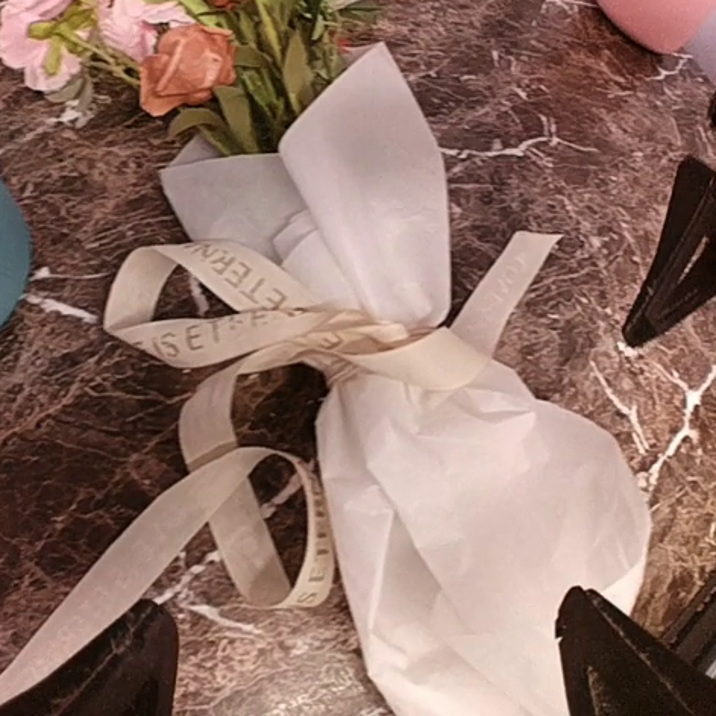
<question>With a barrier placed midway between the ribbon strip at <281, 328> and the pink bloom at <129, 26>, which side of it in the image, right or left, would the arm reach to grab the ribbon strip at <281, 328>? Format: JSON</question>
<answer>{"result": "right"}</answer>
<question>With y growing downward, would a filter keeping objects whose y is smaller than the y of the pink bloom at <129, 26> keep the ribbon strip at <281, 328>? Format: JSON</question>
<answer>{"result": "no"}</answer>
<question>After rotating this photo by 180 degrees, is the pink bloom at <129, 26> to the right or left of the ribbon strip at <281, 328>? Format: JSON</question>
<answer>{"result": "right"}</answer>
